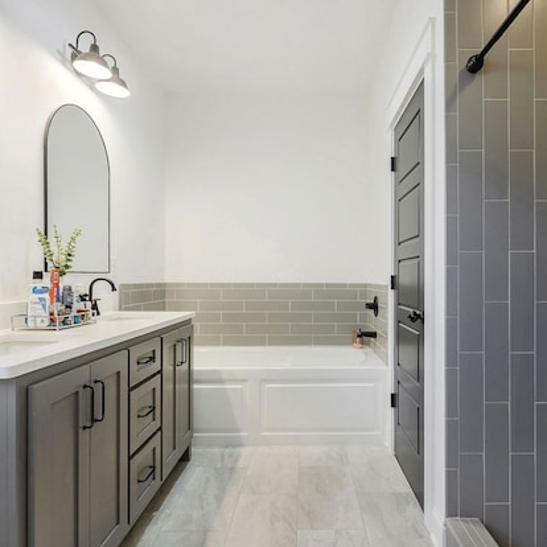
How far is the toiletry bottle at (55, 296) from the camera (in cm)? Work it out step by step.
Edge pixels: (55, 268), (53, 324)
Physical size ≈ 25.6 cm
Size in the image = √((55 − 53)² + (324 − 268)²) = 56 px
Focal length ≈ 390 px
Distance from the camera = focal length × physical size / size in the image = 390 × 25.6 / 56 = 178.3 cm
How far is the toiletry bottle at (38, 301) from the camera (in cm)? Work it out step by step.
Edge pixels: (37, 279), (36, 328)
Physical size ≈ 21.6 cm
Size in the image = √((37 − 36)² + (328 − 279)²) = 49 px
Distance from the camera = focal length × physical size / size in the image = 390 × 21.6 / 49 = 171.9 cm
